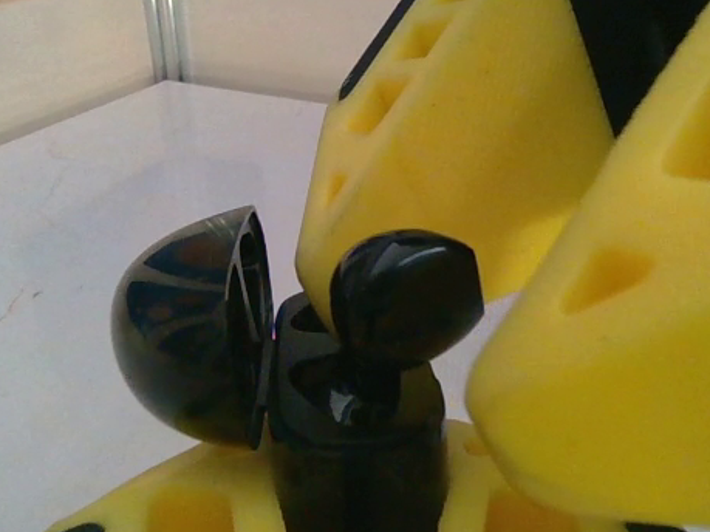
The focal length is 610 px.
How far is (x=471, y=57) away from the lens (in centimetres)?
8.1

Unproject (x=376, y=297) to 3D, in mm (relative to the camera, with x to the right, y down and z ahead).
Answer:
(2, 3, 61)

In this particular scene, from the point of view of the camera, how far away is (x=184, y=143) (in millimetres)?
577

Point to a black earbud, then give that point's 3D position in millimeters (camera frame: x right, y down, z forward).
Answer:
(404,297), at (5, 3, 62)

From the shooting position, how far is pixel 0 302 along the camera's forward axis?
361 mm

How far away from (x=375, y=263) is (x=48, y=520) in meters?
0.24

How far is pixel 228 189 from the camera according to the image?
0.49 metres

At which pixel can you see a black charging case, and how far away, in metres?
(355, 478), 0.061 metres

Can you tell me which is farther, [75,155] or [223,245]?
[75,155]

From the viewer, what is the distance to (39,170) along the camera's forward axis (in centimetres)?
51.8

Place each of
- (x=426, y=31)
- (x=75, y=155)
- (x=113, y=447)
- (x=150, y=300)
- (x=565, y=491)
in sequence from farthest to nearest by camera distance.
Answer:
(x=75, y=155) > (x=113, y=447) > (x=426, y=31) > (x=150, y=300) > (x=565, y=491)

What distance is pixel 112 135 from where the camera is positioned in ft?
1.94

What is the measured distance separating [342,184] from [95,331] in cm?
29.8

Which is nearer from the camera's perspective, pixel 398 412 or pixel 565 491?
pixel 565 491

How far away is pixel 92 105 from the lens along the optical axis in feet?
2.30

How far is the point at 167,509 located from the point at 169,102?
675 mm

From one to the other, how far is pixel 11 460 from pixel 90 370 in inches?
2.29

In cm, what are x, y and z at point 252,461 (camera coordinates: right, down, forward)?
(-1.2, 2.3, 7.2)

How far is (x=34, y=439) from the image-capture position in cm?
27.6
